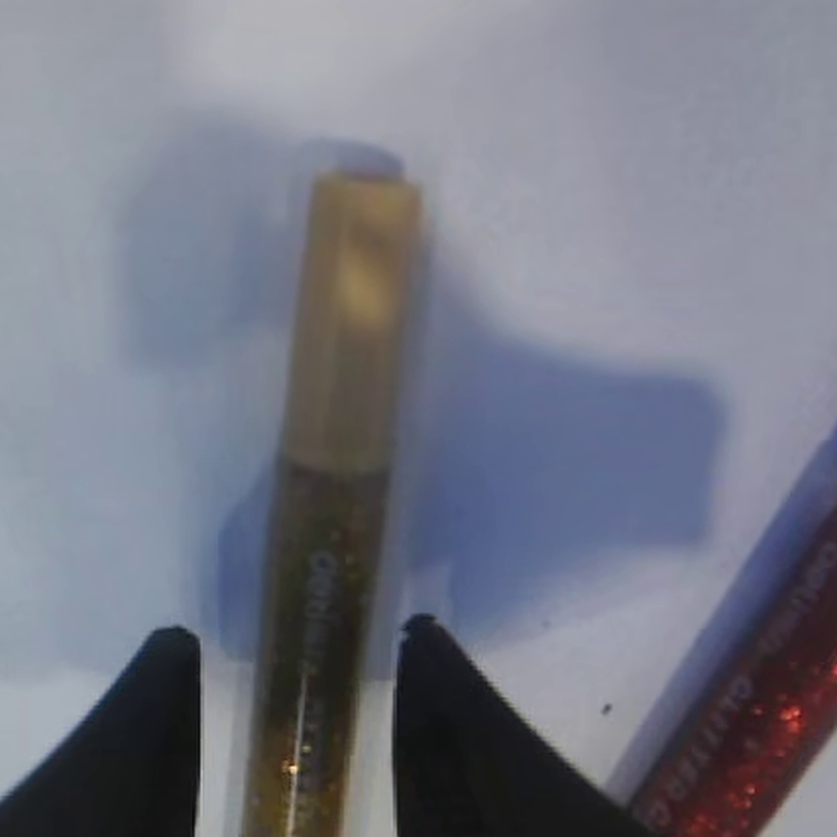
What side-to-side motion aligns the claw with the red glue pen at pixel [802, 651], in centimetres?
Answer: Something like 6.1 cm to the right.
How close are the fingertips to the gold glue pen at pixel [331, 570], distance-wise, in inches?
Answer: 0.7 in away.
